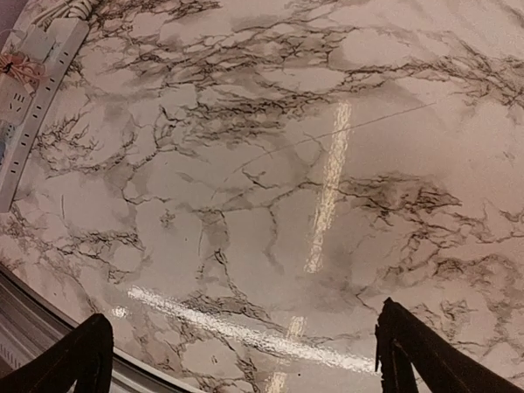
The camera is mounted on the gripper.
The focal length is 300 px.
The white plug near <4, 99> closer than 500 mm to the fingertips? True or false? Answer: true
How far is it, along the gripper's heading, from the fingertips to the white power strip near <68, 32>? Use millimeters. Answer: approximately 341 mm
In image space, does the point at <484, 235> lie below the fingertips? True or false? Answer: false
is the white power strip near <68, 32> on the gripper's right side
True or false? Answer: false
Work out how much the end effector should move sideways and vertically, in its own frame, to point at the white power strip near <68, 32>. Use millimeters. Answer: left: 238 mm / up: 125 mm
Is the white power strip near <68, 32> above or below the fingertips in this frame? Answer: above
